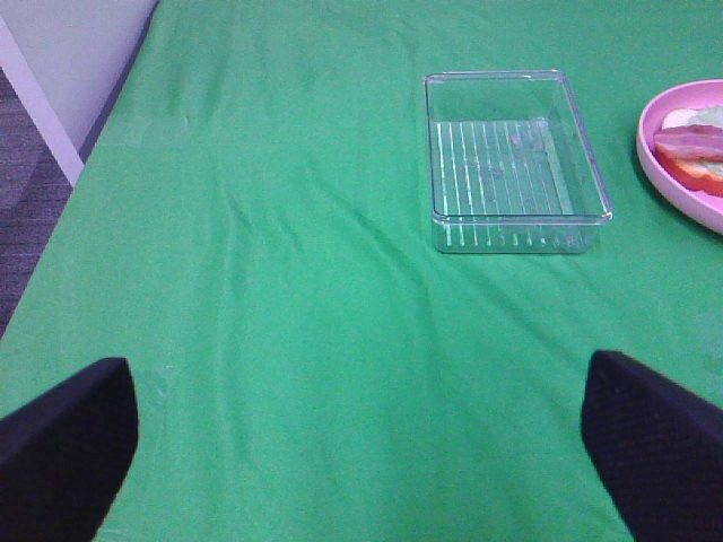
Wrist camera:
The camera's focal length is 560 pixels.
Measured in 3D, the distance from the point at <516, 299> to the point at <163, 235> is 299 mm.
The camera is separated from the point at <71, 173> by 599 mm.
In camera coordinates, the point at <516, 299> has a depth of 429 mm.
The estimated depth of the point at <697, 172> from the camera is 476 mm.
The estimated depth of the point at <163, 235> from the camera is 482 mm.
From the look of it, the point at <546, 307> is 423 mm from the camera.
The range from the camera to the point at <183, 194> is 513 mm.
Seen from the camera, the point at <273, 405> lies at a depth of 380 mm.
